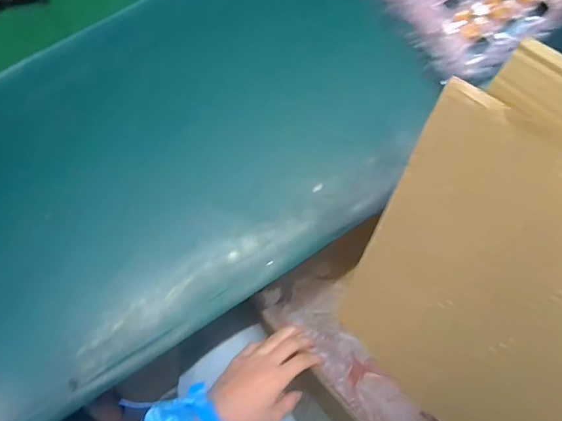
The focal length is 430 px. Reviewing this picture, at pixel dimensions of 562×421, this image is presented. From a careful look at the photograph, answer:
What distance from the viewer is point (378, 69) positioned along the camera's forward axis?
56.4cm

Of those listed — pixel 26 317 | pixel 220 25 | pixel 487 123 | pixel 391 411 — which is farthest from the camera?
pixel 391 411

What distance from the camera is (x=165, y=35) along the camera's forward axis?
48.0 cm

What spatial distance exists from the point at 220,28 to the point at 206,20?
0.019 meters

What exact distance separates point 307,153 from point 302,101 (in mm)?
67

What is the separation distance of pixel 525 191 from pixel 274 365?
0.338 meters

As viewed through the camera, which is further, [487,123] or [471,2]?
[471,2]

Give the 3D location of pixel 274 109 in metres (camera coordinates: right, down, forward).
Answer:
(-0.011, -0.128, 0.563)

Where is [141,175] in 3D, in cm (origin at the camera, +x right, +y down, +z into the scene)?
(-16.8, -4.1, 50.4)

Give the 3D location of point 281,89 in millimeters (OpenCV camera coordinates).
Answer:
(-3, -152, 559)

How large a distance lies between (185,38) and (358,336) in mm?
383

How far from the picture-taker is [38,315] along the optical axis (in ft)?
1.474

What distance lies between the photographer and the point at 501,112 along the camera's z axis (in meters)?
0.303

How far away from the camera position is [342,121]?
0.583m

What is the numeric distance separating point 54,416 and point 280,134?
41.1 centimetres

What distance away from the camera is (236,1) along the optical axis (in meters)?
0.502

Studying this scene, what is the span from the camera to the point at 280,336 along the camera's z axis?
550mm

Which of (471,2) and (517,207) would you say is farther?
(471,2)

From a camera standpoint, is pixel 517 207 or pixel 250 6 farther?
pixel 250 6

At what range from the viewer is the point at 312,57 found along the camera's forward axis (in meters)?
0.554

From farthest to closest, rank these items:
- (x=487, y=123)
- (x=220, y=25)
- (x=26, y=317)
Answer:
(x=220, y=25) > (x=26, y=317) > (x=487, y=123)

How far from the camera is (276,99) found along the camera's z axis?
56.0cm

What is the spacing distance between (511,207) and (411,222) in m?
0.081
